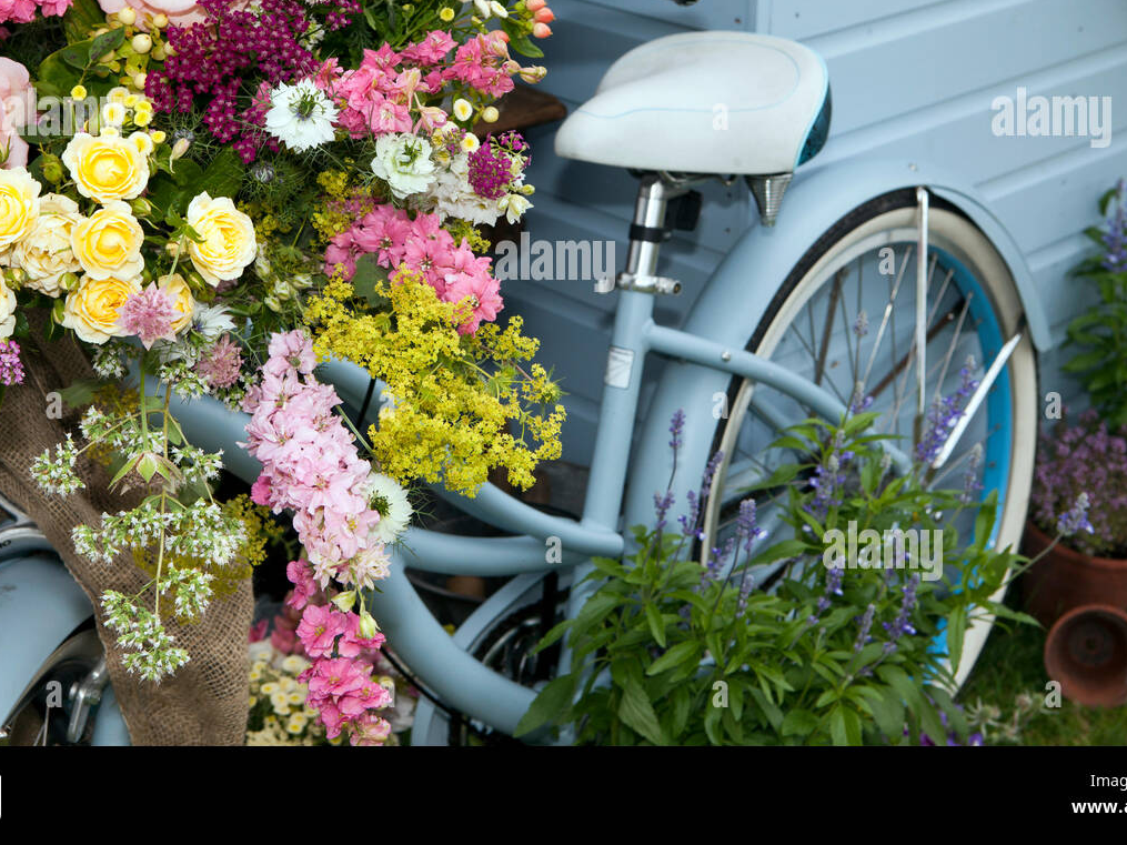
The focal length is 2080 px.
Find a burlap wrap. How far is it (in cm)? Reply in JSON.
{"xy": [208, 639], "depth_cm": 168.2}
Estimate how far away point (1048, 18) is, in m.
2.558
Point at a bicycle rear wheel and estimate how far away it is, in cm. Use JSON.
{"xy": [892, 360], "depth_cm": 253.6}
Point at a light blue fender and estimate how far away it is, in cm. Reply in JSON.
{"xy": [758, 289], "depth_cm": 214.7}
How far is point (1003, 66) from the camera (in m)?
2.517
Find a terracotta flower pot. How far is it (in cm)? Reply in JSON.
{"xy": [1079, 576], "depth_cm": 266.3}
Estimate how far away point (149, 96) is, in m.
1.538
